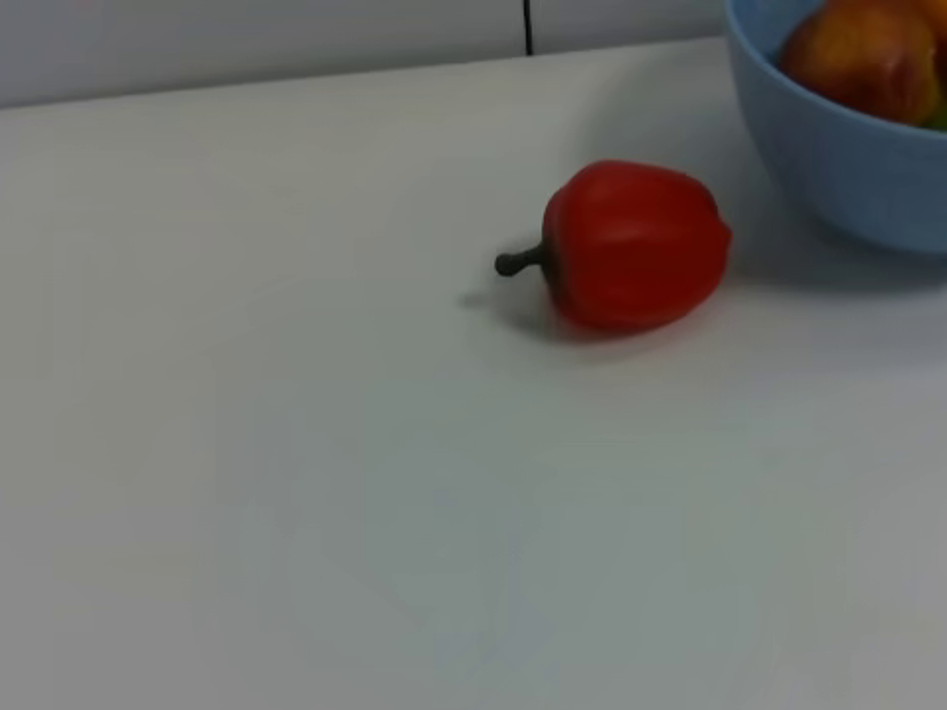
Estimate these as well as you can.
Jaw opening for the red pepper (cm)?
roughly 7.4 cm
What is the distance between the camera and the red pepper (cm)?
roughly 47.4 cm
